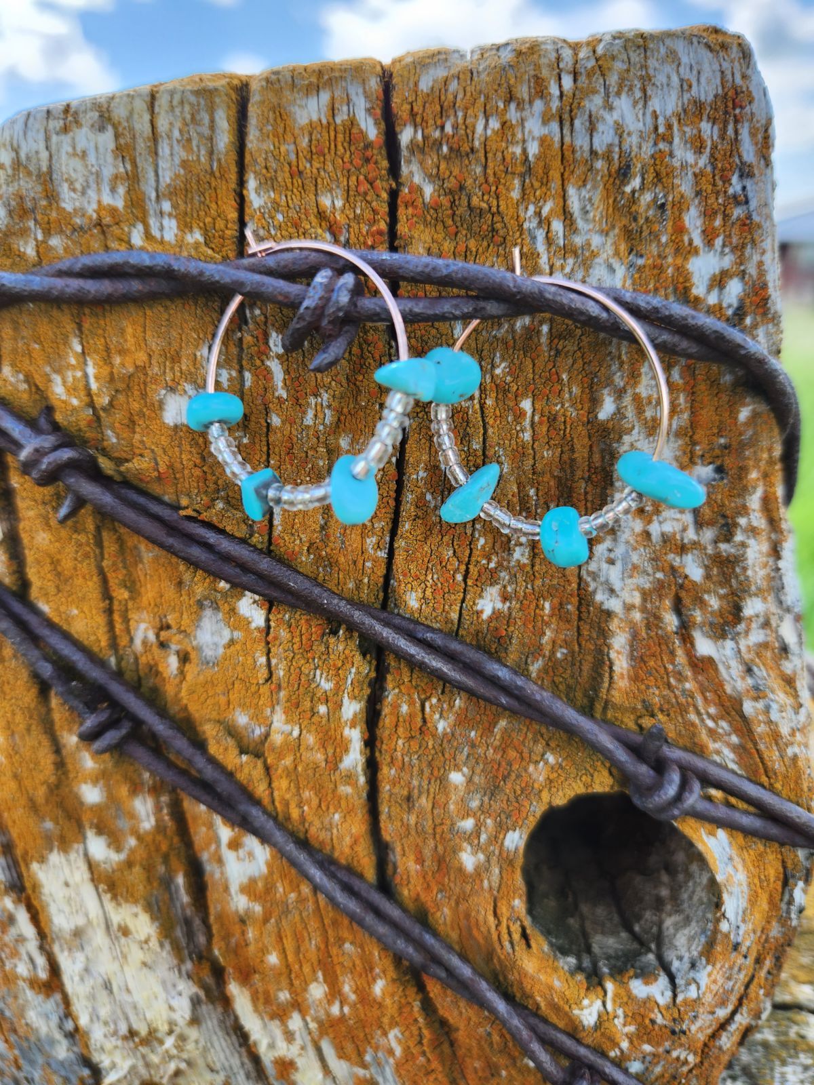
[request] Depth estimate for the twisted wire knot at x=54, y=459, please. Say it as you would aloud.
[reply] eleven centimetres
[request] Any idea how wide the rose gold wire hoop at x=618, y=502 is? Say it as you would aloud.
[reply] three centimetres
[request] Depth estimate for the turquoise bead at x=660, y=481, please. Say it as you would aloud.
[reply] ten centimetres
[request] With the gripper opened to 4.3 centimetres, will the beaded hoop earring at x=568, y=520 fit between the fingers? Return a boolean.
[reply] true
